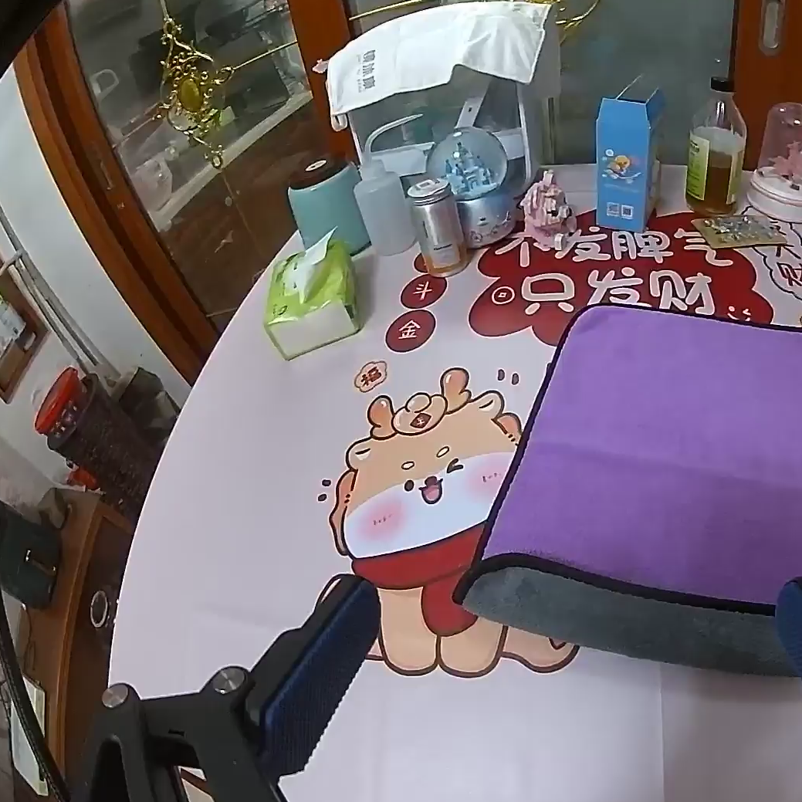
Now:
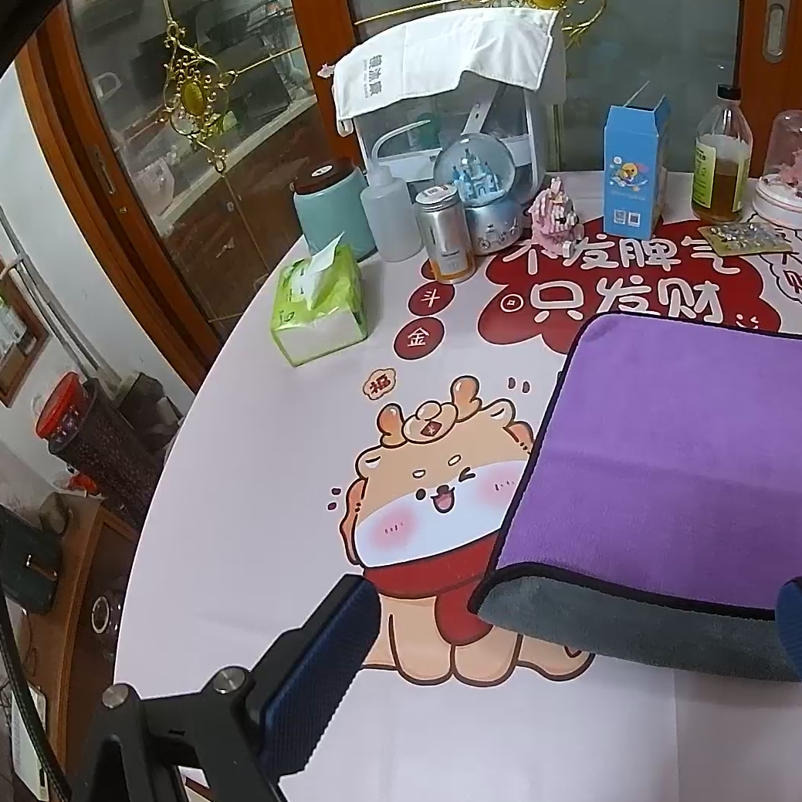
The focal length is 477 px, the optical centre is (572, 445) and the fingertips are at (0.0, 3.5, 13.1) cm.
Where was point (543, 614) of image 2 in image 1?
[529, 605]
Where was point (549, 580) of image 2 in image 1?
[534, 572]
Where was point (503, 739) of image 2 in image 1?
[490, 731]
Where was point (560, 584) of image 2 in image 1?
[545, 576]
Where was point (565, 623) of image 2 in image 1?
[551, 615]
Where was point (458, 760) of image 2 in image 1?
[445, 751]
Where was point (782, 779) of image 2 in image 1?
[777, 776]
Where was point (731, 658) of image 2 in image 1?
[720, 653]
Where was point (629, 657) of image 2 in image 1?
[615, 649]
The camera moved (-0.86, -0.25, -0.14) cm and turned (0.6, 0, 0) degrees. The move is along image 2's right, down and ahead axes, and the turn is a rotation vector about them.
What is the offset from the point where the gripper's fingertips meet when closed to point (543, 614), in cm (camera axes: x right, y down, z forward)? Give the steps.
Match in image 1: (529, 605)
Lens distortion: too large to triangulate
Depth ~ 29.6 cm
Right of the camera ~ -1.9 cm
Down from the camera ~ 11.0 cm
From the fingertips = (right, down, depth) - fingertips = (-1.9, 11.0, 29.6) - (0.0, 3.5, 13.1) = (-1.9, 7.5, 16.5) cm
If I closed now, would that point be between the fingertips? no
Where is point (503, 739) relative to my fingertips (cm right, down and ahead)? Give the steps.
Match in image 1: (490, 731)
Lens distortion: too large to triangulate
Depth ~ 26.8 cm
Right of the camera ~ -4.6 cm
Down from the camera ~ 19.4 cm
From the fingertips = (right, down, depth) - fingertips = (-4.6, 19.4, 26.8) - (0.0, 3.5, 13.1) = (-4.6, 15.9, 13.7) cm
If I closed now, would that point be between the fingertips? no
